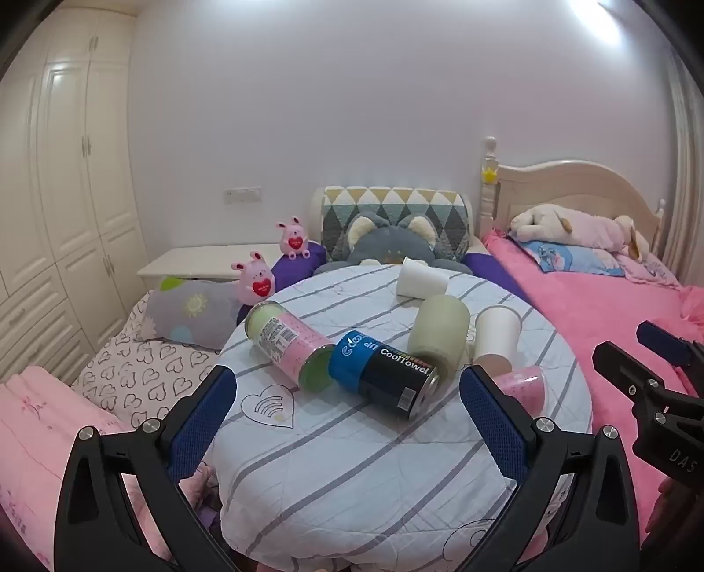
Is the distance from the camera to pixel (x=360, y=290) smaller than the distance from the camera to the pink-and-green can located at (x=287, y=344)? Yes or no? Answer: no
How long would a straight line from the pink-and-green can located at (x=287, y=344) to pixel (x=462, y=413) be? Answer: roughly 0.215 m
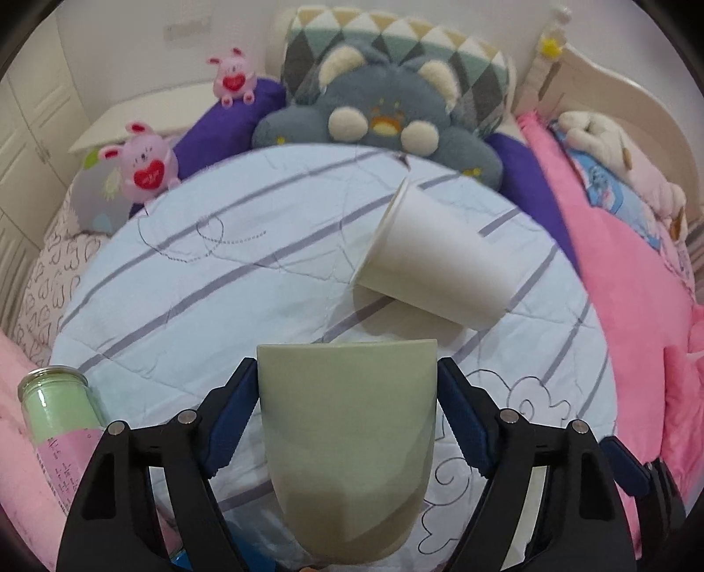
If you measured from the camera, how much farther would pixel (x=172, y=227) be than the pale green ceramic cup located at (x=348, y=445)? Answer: roughly 0.099 m
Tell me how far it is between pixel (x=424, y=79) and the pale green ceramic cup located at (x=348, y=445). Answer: roughly 0.735 m
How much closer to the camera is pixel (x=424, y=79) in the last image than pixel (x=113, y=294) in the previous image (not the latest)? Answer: 0.823 m
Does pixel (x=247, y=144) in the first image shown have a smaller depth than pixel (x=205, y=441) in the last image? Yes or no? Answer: no
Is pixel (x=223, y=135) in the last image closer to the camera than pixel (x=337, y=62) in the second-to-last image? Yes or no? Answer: yes
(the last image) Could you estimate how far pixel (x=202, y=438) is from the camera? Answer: roughly 0.061 m
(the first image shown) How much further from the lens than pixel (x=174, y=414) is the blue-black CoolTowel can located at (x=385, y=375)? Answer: roughly 0.192 m
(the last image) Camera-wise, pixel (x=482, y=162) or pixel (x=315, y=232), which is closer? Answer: pixel (x=315, y=232)
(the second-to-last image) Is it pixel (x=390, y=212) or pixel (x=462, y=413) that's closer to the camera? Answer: pixel (x=462, y=413)
